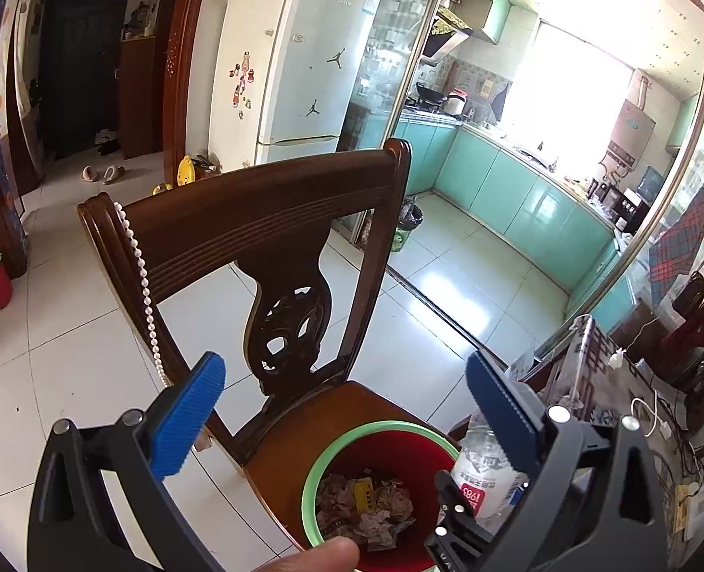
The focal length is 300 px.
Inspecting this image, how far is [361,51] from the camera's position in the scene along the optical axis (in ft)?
3.47

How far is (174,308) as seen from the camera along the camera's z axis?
45.57 inches

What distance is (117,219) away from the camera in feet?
0.50

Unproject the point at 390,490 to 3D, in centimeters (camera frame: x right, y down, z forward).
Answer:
(7.3, 38.0, 45.0)

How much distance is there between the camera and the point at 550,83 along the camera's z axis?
186.3cm

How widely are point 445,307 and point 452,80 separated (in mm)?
2572

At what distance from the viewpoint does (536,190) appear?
2080 millimetres

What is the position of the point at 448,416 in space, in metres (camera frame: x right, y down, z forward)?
(0.416, 0.569, 1.150)

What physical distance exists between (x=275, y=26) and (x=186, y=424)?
4.125 feet

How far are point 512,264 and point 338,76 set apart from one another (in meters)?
1.95

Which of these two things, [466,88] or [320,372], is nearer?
[320,372]

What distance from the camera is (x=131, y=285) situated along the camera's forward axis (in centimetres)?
17.4

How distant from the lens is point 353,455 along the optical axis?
18.01 inches

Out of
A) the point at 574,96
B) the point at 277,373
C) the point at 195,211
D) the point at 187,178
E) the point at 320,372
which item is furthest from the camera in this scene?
the point at 574,96

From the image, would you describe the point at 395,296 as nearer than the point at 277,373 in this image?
No

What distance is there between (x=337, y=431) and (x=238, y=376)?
24.31 inches

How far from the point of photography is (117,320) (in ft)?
3.31

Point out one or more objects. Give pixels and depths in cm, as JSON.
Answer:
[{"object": "chair", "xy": [262, 236], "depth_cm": 29.4}, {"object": "red bin", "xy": [391, 440], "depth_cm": 40.8}]
